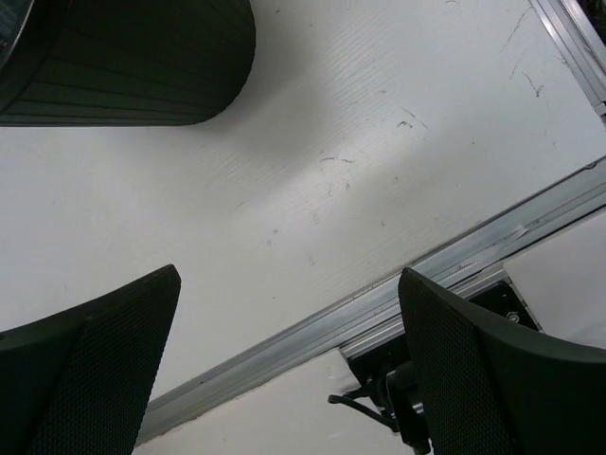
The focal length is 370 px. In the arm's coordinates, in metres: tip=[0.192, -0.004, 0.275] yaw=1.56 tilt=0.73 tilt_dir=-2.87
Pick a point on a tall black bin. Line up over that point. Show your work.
Tall black bin: pixel (85, 62)
Spot straight below the gripper: (357, 203)
Offset right in the image ≈ -0.119 m
Offset up in the image ≈ 0.095 m
Image right, in the arm's axes = (cos(yaw), sin(yaw)) = (cos(1.56), sin(1.56)) = (0.011, 1.000)
Image up, in the arm's axes = (-sin(yaw), cos(yaw)) = (-1.000, 0.011)
Move = offset right × image right + offset up × image up = -0.119 × (0.011, 1.000) + 0.095 × (-1.000, 0.011) = (-0.096, -0.118) m
Target = tip + move = (0.192, -0.004) + (-0.096, -0.118) = (0.096, -0.122) m
Distance to move = √((-0.096)² + (-0.118)²) = 0.152 m
Lined up to begin with (within 0.02 m)? 0.152 ≥ 0.02, so no
